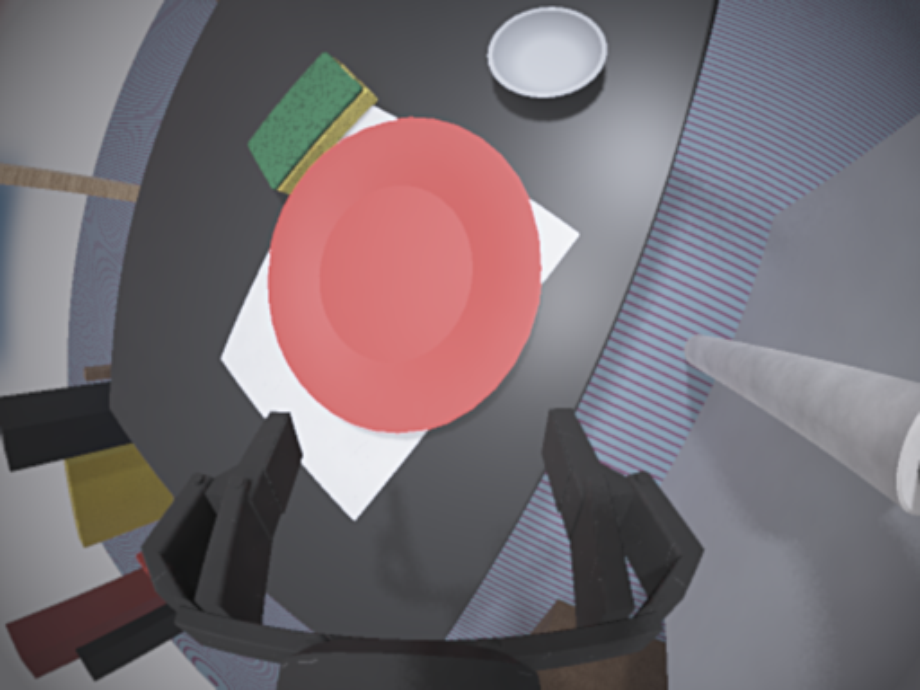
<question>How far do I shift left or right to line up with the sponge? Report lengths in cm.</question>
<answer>I'd say 9.6 cm left.</answer>
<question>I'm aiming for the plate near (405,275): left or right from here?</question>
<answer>That's left.</answer>
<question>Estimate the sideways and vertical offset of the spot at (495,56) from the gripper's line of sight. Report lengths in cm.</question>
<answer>Just 4.6 cm right and 16.1 cm up.</answer>
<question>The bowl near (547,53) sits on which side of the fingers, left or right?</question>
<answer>Right, no doubt.</answer>
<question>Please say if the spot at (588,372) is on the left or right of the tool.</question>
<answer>I'm going with right.</answer>
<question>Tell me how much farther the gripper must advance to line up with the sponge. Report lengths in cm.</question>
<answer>About 22.1 cm, forward only.</answer>
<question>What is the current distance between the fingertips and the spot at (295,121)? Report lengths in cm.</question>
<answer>About 28.5 cm.</answer>
